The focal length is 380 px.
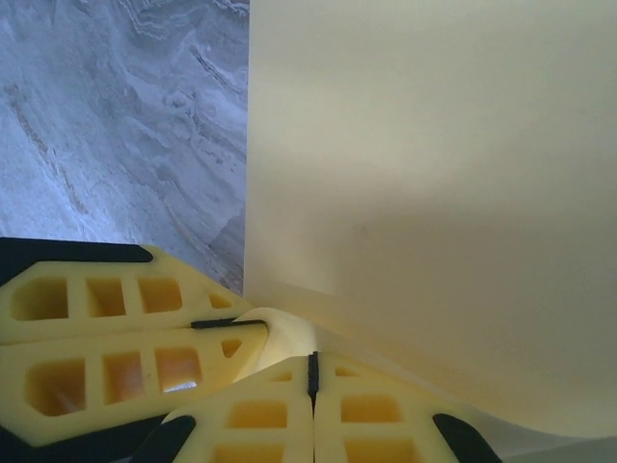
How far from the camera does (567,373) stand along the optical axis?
0.065 m

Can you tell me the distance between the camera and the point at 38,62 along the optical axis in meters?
0.194

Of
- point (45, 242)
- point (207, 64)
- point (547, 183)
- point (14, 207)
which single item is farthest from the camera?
point (14, 207)

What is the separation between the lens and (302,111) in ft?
0.301

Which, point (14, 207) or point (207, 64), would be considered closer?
point (207, 64)

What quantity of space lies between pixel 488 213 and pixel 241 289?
77 mm

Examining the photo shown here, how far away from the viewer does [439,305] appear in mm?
78

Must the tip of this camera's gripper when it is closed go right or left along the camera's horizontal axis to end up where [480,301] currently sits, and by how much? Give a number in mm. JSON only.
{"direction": "right", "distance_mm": 32}

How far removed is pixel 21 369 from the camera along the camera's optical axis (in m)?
0.069

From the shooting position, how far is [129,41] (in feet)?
0.445

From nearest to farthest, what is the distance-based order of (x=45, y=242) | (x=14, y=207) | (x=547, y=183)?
(x=547, y=183) → (x=45, y=242) → (x=14, y=207)

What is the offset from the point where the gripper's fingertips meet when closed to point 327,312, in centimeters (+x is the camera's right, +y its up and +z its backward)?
(0.3, 1.5, -0.5)

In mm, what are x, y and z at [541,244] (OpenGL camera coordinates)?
(40, -2, -65)

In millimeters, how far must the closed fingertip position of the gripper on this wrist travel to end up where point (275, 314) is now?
21

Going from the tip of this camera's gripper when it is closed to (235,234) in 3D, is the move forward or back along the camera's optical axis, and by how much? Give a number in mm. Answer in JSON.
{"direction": "forward", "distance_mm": 23}

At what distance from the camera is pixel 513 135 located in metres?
0.064

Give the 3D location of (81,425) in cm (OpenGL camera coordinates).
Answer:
(-4.2, -3.5, -6.8)

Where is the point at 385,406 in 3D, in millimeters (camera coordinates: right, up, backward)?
(14, -33, -70)

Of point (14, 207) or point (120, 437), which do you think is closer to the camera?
point (120, 437)

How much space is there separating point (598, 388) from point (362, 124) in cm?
6.5

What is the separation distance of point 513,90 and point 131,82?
13.0 centimetres

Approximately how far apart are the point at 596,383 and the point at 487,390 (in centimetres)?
1.9

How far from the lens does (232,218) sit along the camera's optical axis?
0.378 ft

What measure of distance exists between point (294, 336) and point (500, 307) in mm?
55

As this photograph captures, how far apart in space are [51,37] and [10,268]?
153 mm

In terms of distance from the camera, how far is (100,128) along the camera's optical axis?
162mm

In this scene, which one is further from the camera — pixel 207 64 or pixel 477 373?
pixel 207 64
